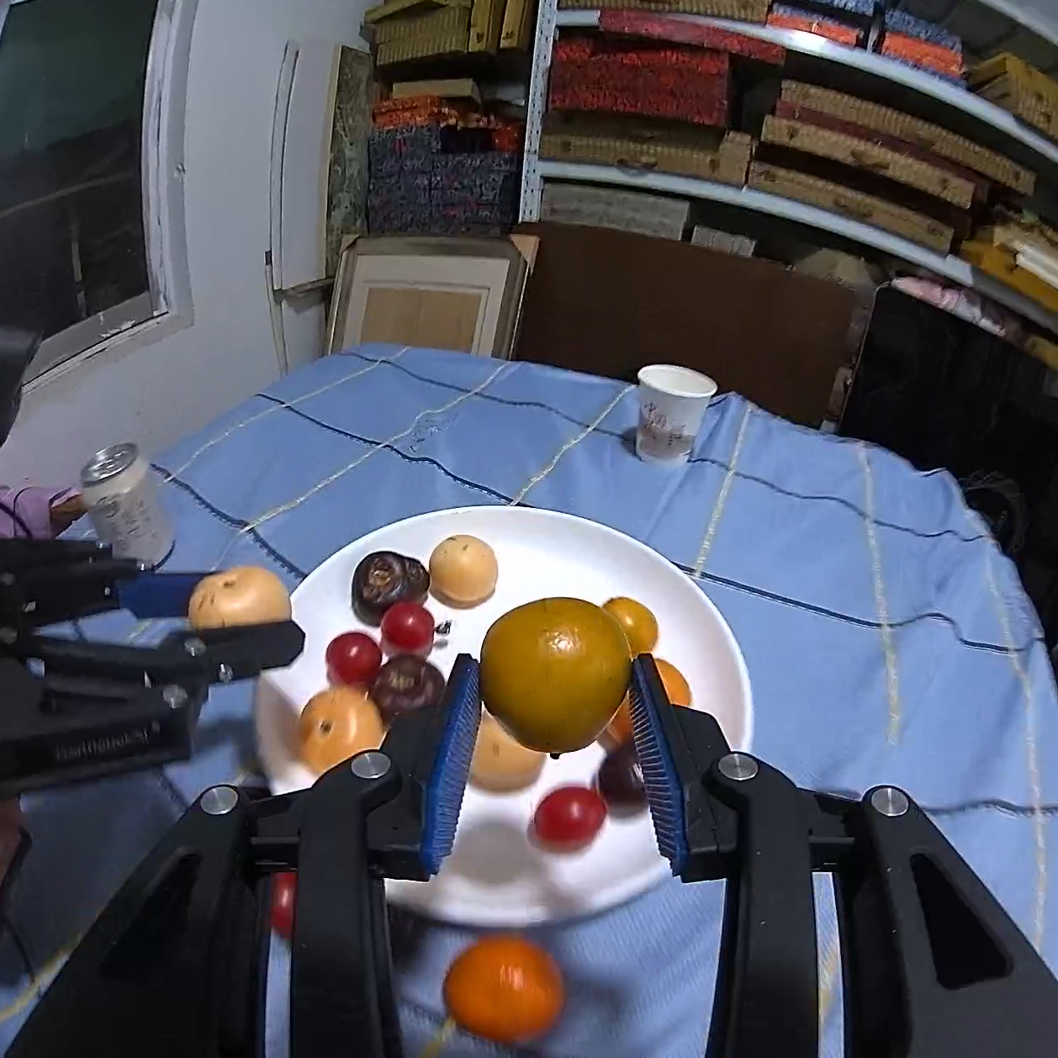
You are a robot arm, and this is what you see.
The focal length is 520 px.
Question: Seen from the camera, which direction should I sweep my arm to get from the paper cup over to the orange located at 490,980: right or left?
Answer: Left

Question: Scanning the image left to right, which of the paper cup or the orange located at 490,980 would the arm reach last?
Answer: The paper cup

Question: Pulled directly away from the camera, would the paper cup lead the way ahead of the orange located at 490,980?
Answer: Yes

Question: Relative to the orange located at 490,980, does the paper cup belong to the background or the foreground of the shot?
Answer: The background

